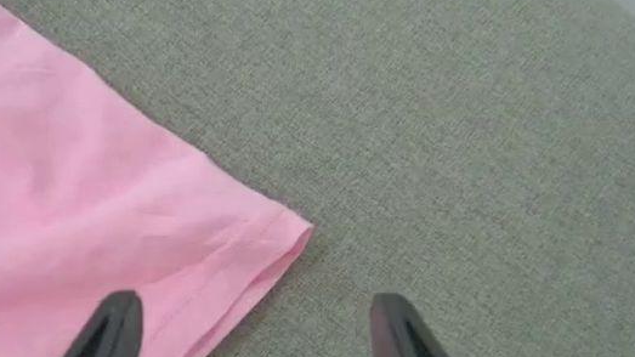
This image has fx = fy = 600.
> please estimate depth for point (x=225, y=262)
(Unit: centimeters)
Roughly 23.1cm
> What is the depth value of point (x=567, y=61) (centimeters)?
Roughly 33.3cm
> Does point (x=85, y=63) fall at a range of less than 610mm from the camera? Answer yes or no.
Yes
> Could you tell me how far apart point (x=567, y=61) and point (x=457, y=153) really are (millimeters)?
Roughly 93mm
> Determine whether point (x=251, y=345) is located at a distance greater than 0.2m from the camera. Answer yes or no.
Yes
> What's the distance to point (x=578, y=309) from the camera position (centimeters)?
Roughly 26.7cm
